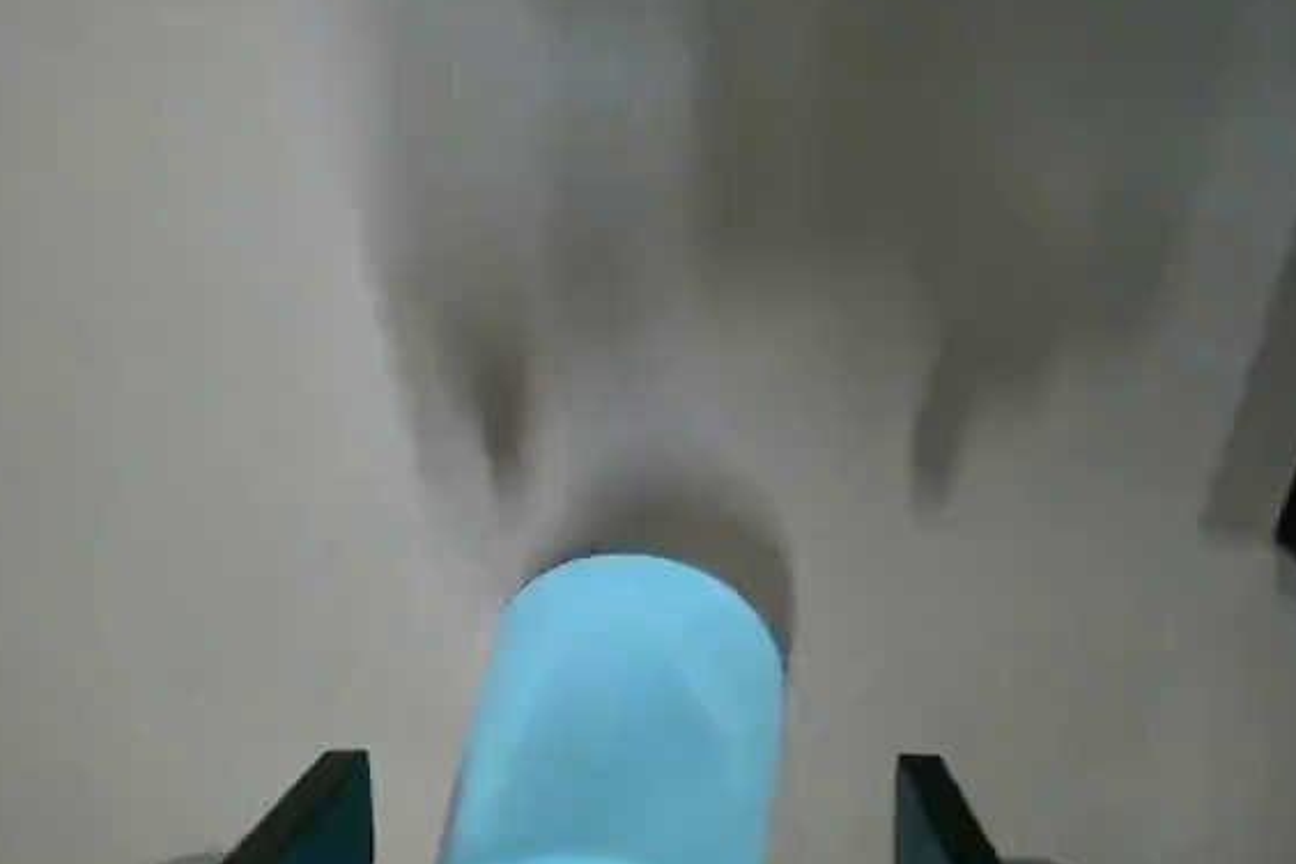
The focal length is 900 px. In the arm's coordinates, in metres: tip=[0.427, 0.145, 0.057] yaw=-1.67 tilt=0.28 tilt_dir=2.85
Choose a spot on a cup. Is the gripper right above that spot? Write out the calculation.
Cup: at (614, 766)
Where the gripper would land: (639, 768)
Gap right in the picture ≈ -0.004 m
Gap up in the picture ≈ 0.003 m
Picture right, in the arm's axes = (cos(yaw), sin(yaw)) = (cos(-1.67), sin(-1.67)) = (-0.099, -0.995)
Picture up, in the arm's axes = (-sin(yaw), cos(yaw)) = (0.995, -0.099)
Move = gap right * picture right + gap up * picture up = -0.004 * (-0.099, -0.995) + 0.003 * (0.995, -0.099) = (0.003, 0.004) m
Goal = tip + move = (0.427, 0.145) + (0.003, 0.004) = (0.430, 0.149) m
Distance to move = sqrt(0.003^2 + 0.004^2) = 0.005 m
Lined up (within 0.02 m)? 0.005 < 0.02, so yes
